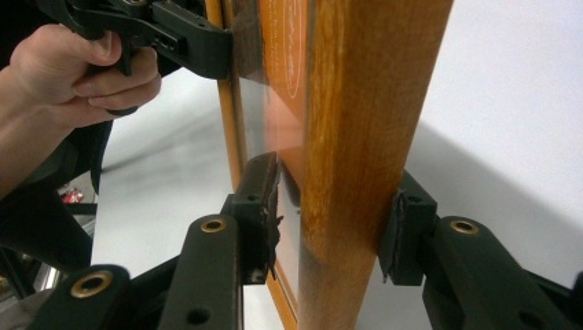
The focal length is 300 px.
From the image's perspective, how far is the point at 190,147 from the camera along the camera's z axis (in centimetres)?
31.0

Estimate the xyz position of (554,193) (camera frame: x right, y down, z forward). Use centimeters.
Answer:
(13.9, 1.5, 15.6)

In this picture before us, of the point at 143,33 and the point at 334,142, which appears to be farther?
the point at 143,33

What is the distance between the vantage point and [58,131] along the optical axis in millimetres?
237

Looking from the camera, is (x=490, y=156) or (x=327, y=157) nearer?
(x=327, y=157)

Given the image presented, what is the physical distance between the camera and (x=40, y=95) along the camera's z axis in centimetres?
20.1

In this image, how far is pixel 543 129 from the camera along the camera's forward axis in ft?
0.596

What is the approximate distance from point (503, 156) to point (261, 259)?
0.573ft

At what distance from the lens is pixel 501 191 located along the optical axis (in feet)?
0.546

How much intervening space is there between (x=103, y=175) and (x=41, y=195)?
104 millimetres

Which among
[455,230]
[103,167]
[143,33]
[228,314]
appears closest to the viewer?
[228,314]

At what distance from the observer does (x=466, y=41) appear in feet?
0.862

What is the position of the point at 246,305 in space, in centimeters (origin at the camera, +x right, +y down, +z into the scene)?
(-2.6, 8.3, 17.6)

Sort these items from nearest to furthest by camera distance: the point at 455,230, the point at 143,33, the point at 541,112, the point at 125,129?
the point at 455,230 < the point at 143,33 < the point at 541,112 < the point at 125,129

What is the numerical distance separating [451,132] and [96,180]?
354 mm

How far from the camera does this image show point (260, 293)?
17.7cm

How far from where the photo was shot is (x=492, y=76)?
22.5 cm

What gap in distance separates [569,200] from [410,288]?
0.093 metres

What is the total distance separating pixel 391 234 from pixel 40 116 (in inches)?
10.27

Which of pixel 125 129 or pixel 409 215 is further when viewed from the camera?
pixel 125 129

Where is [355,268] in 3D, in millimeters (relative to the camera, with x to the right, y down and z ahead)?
(19, 30, 86)

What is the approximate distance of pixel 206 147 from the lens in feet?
0.981

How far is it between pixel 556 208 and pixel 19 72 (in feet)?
1.054
